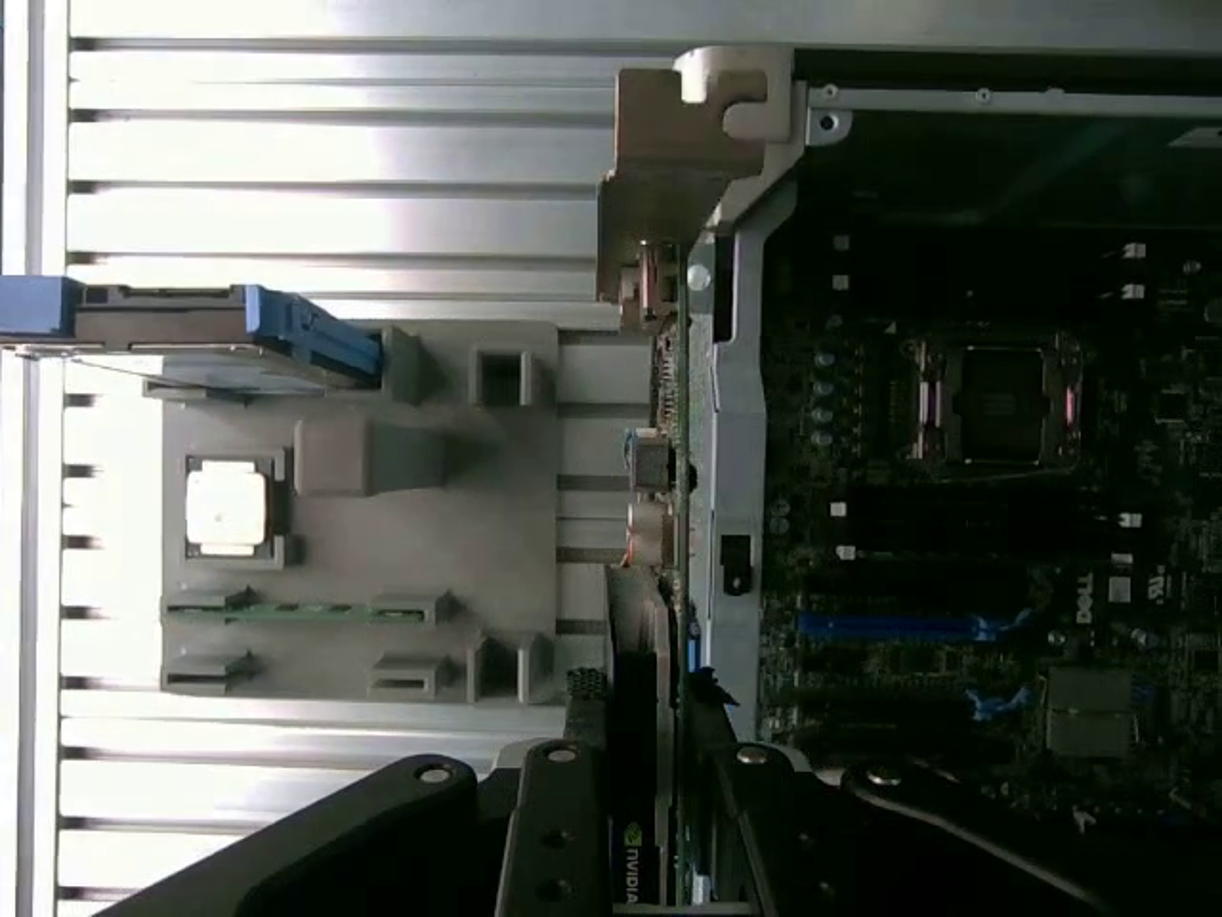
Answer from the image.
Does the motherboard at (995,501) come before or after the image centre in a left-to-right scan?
after

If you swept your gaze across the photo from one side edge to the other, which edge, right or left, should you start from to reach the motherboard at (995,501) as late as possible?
left

